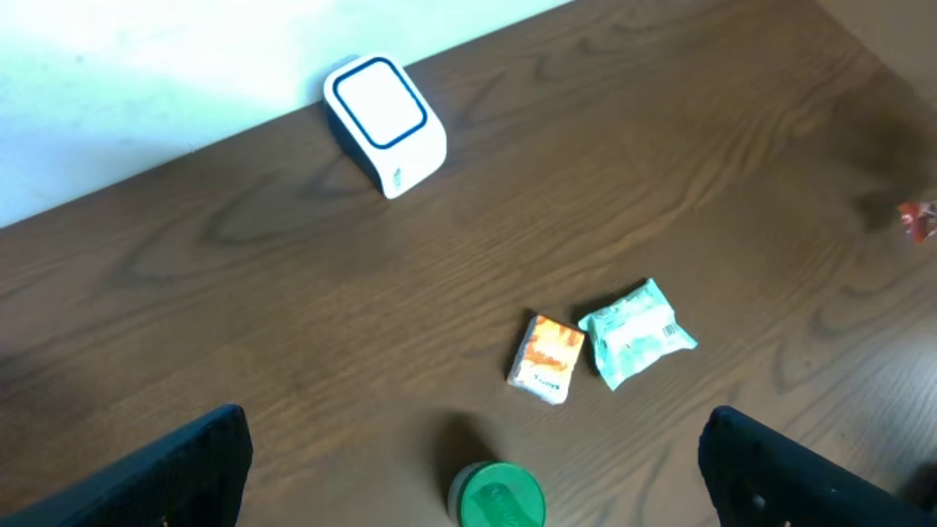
Query: How far is the teal packet from where the picture was taken?
Result: 49.0 cm
Query: How far is the green-lidded jar from where the picture was taken?
Result: 35.8 cm
Query: How far is the white barcode scanner from where the picture was taken?
Result: 48.0 cm
Query: Quick one: is the white barcode scanner leftward of the tool tip?
Result: Yes
Query: Operator question: how far should I jog the arm left/right and up/down to center on the green-lidded jar?
Result: Right: 1.8 cm / down: 24.2 cm
Query: how far left-right is the teal packet relative to the hand
Result: Right: 16.9 cm
